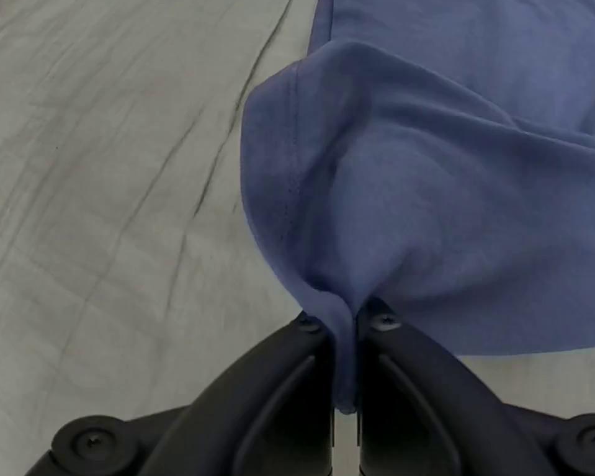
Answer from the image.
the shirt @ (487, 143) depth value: 0.152m
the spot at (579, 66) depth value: 0.180m
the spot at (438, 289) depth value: 0.143m
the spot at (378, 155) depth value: 0.149m
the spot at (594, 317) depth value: 0.144m
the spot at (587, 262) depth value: 0.149m
